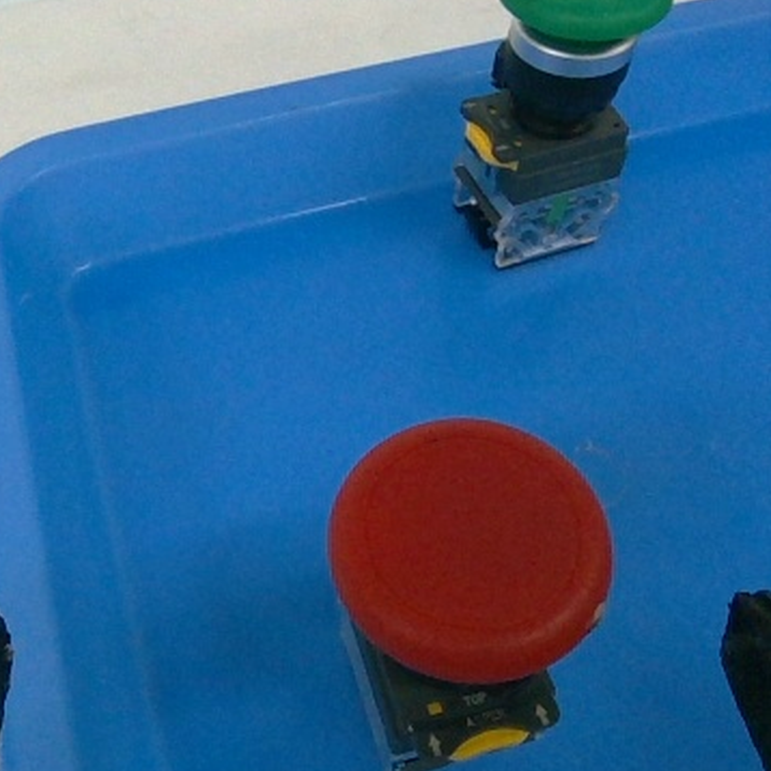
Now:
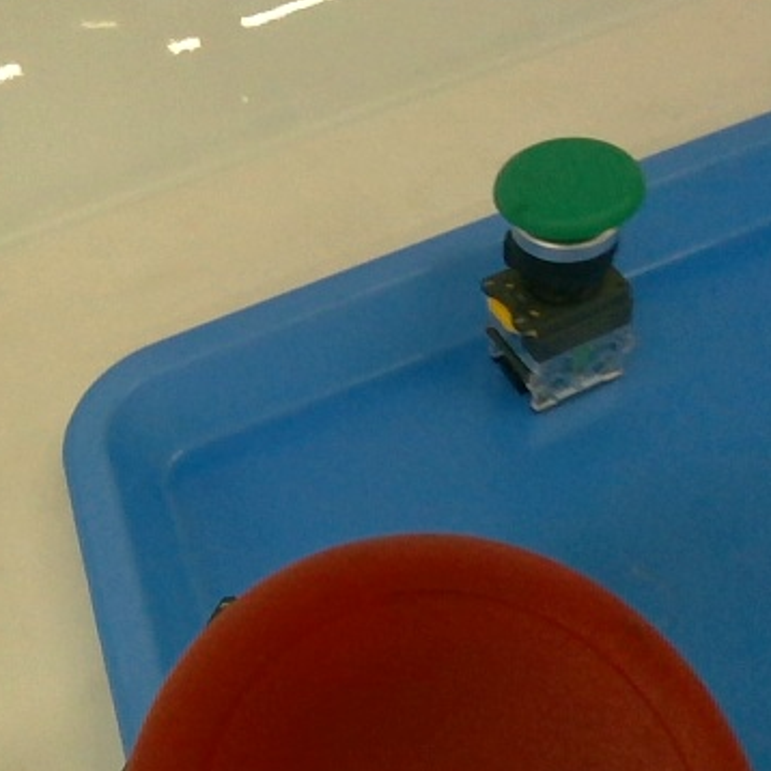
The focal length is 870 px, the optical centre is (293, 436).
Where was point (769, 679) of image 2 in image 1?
[724, 572]
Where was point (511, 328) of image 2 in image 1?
[489, 158]
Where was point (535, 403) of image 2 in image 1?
[498, 259]
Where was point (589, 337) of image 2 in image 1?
[572, 184]
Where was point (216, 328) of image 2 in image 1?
[145, 123]
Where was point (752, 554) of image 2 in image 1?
[717, 442]
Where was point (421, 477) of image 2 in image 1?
[362, 323]
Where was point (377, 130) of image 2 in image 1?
out of view
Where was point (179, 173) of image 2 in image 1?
out of view
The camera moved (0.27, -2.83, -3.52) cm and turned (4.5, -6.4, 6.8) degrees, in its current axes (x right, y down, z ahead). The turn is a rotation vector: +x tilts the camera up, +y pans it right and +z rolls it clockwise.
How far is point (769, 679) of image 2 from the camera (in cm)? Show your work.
In image 1: (724, 572)
Lens distortion: small
Corrected for the turn = (724, 572) rotated by (-4.5, 6.4, -6.8) degrees = (879, 592)
Shift in x = 879 - 769 = 110 px
Pixels from centre = 879 - 293 = 586 px
Depth = (focal length * move right - pixels from centre * move ahead) / shift = (870 * 0.27 - 586 * (-3.52)) / 110 = (234.9 - (-2062.72)) / 110 = 2297.62 / 110 = 20.9 cm
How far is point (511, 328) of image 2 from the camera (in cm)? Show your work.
In image 1: (489, 158)
Lens distortion: small
Corrected for the turn = (489, 158) rotated by (-4.5, 6.4, -6.8) degrees = (557, 198)
Shift in y = 198 - 328 = -130 px
Pixels from centre = 198 - 436 = -238 px
Depth = (focal length * move down - pixels from centre * move ahead) / shift = (870 * (-2.83) - (-238) * (-3.52)) / (-130) = (-2462.1 - 837.76) / (-130) = -3299.86 / (-130) = 25.4 cm
